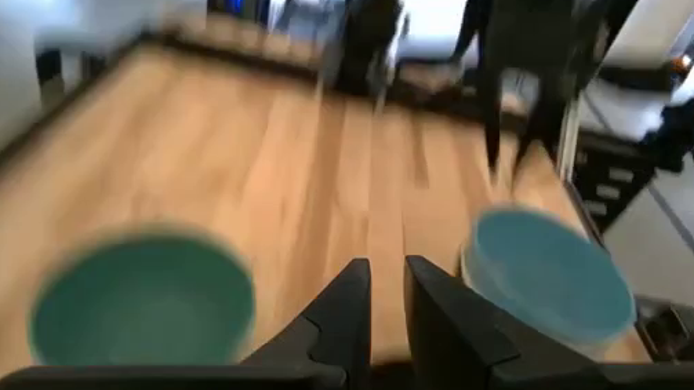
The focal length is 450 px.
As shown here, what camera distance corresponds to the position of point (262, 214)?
0.516 m

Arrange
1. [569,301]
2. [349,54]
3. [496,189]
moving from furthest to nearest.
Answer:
[349,54]
[496,189]
[569,301]

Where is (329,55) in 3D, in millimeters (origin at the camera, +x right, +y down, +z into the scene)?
(-32, -246, 791)

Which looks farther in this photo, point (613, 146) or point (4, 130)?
point (613, 146)

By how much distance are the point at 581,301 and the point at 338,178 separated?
12.70 inches

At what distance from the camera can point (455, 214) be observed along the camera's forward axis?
0.601 meters

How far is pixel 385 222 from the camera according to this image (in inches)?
21.84

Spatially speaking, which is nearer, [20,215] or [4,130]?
[20,215]

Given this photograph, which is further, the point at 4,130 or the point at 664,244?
the point at 664,244

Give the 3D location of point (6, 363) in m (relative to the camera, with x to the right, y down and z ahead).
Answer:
(-0.257, 0.127, 0.330)

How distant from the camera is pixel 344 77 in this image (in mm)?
769

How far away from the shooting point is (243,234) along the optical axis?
0.484 meters

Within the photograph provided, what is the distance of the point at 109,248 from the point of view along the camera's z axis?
13.64 inches

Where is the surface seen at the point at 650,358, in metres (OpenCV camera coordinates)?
(0.330, 0.179, 0.482)

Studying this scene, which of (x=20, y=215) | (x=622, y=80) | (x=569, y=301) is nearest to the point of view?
(x=622, y=80)

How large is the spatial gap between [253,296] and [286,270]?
0.117 metres

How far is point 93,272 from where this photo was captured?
33.7cm

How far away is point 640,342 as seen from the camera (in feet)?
1.629

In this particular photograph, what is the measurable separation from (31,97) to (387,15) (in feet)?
5.790

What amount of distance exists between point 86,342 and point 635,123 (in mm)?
3698

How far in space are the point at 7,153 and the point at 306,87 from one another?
1.465 ft

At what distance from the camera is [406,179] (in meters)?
0.637

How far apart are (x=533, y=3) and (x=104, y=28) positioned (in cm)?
265.5
